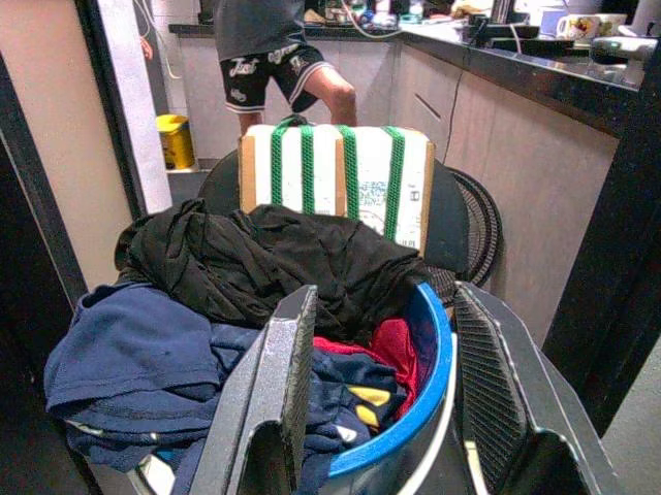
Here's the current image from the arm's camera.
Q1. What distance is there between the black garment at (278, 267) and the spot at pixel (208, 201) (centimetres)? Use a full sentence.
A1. The vector from the black garment at (278, 267) to the spot at pixel (208, 201) has a length of 22.5 cm.

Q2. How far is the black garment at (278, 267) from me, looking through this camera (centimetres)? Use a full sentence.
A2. The range from the camera to the black garment at (278, 267) is 45.2 cm.

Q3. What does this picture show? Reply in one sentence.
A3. A gripper is held in front of a blue-rimmed tub overflowing with dark clothes, with a strapped package behind it and a person in shorts standing in the background.

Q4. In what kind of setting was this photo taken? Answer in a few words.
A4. Indoors, by a kitchen-like counter

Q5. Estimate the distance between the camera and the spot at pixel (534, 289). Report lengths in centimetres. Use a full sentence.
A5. From the viewpoint of this photo, the spot at pixel (534, 289) is 76.9 cm away.

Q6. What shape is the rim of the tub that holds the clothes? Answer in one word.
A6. Round

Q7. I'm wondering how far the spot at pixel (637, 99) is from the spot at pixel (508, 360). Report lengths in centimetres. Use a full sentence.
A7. distance from the spot at pixel (508, 360) to the spot at pixel (637, 99) is roughly 54.8 cm

